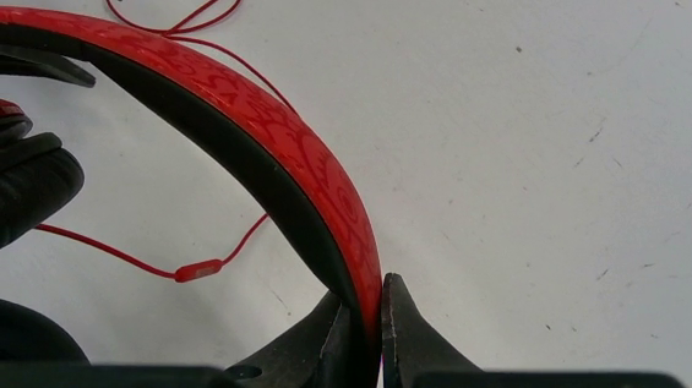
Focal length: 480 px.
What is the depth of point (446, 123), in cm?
42.7
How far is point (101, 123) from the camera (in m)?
0.383
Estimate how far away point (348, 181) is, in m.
0.118
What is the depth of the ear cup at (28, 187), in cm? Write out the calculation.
Real size ≈ 1.5 cm
Edge pixels: (14, 165), (47, 217)
Apparent size = √((47 − 14)² + (217 − 165)²) = 62 px
Depth = focal length × real size ÷ apparent size = 480 × 1.5 ÷ 62 = 11.6 cm
